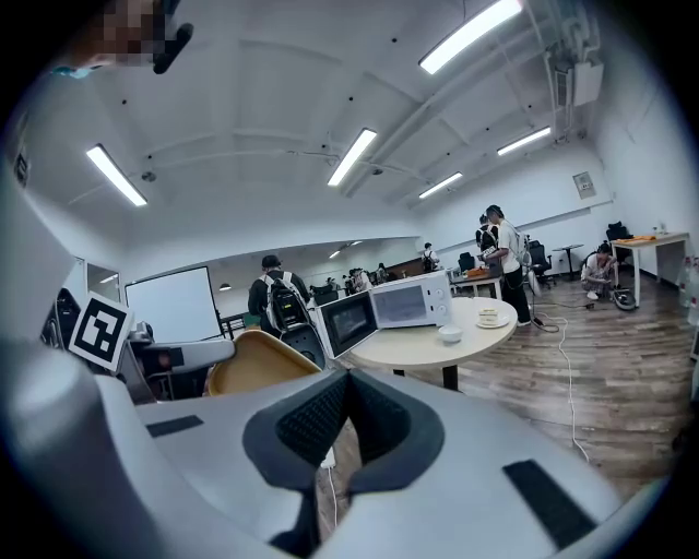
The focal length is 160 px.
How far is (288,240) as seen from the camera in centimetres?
317.8

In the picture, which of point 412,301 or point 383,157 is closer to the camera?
point 412,301

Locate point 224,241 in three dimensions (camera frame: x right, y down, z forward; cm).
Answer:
(-235.3, -77.7, 260.4)

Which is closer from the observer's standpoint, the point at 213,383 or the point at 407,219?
the point at 213,383

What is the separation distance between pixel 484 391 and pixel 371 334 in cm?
120.5

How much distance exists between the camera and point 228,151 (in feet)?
6.17

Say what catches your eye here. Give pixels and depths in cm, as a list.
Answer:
- container (252, 369): 18.3 cm
- microwave (386, 308): 89.3 cm

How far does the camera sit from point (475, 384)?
1134mm

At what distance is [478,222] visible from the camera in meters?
3.67

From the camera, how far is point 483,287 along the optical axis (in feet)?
11.29

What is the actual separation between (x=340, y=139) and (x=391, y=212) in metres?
2.77

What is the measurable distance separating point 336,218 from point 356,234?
24.00 inches

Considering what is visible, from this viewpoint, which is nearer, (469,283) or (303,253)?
(469,283)

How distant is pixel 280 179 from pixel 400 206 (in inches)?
141.98

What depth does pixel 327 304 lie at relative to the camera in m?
0.71

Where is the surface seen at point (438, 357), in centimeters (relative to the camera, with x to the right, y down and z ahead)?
(30.0, 25.3, 49.6)

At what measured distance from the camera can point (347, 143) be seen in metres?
2.42

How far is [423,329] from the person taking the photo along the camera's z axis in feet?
2.51
